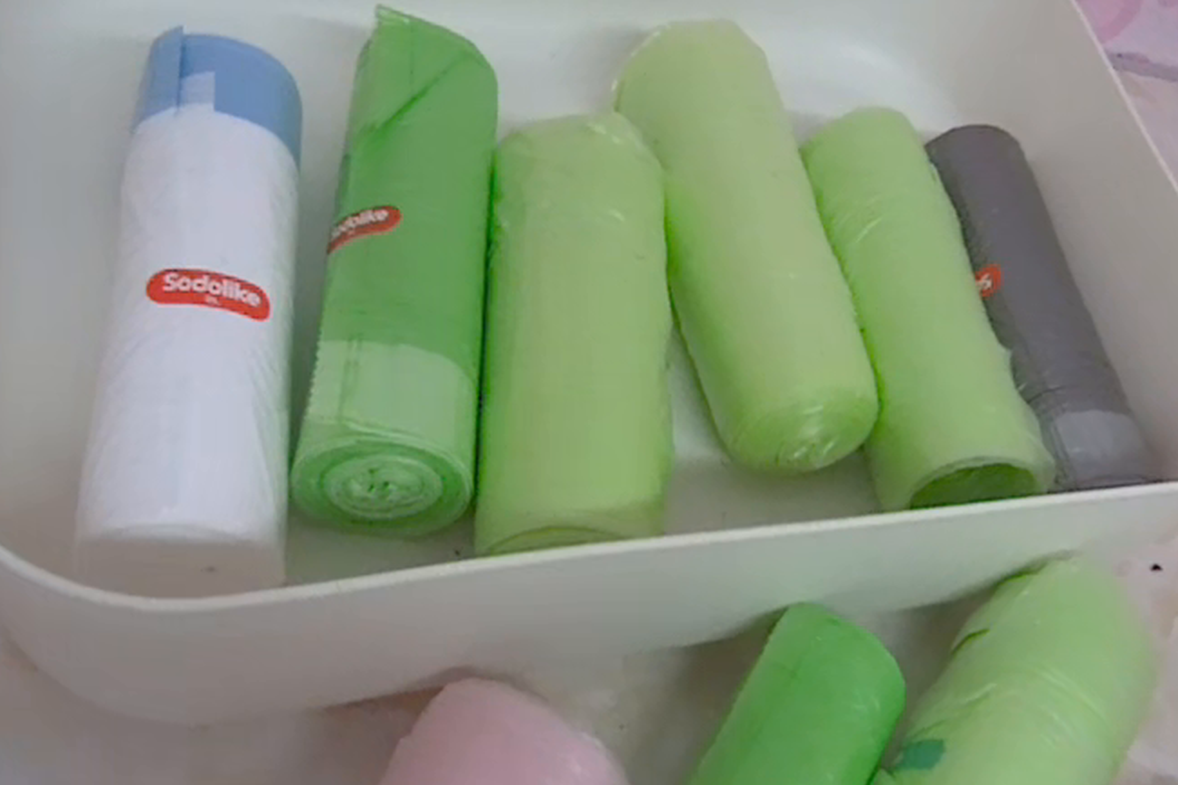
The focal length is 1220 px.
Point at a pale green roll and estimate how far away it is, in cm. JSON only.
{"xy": [771, 333], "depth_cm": 35.4}
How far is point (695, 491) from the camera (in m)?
0.370
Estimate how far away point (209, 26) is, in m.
0.391
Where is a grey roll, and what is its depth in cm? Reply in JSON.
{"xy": [1037, 302], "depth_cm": 40.5}
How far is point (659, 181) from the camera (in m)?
0.372
